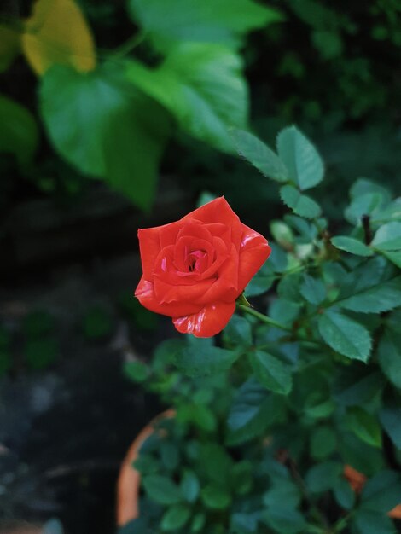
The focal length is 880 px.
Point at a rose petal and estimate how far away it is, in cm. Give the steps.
Pixel: (251, 256)
Opposite edges: (239, 293), (257, 232)
Span in pixels = √((257 − 239)² + (293 − 232)²) = 64 px
Real span ≈ 2.2 cm
Distance = focal length × real span / span in pixels = 880 × 2.2 / 64 = 30.3 cm
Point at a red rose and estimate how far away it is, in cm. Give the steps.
Pixel: (200, 267)
Opposite edges: (160, 311), (239, 219)
Span in pixels = √((239 − 160)² + (311 − 219)²) = 121 px
Real span ≈ 4.2 cm
Distance = focal length × real span / span in pixels = 880 × 4.2 / 121 = 30.5 cm
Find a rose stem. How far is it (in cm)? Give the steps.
Pixel: (264, 318)
Opposite edges: (238, 304), (291, 331)
Span in pixels = √((291 − 238)² + (331 − 304)²) = 59 px
Real span ≈ 2.4 cm
Distance = focal length × real span / span in pixels = 880 × 2.4 / 59 = 35.8 cm
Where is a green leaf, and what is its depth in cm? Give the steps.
Pixel: (105, 129)
Opposite edges: (49, 71), (156, 180)
Span in pixels = √((156 − 49)² + (180 − 71)²) = 153 px
Real span ≈ 12.6 cm
Distance = focal length × real span / span in pixels = 880 × 12.6 / 153 = 72.5 cm
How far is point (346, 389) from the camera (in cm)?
38.4
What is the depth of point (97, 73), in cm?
73.4
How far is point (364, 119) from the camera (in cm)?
94.9
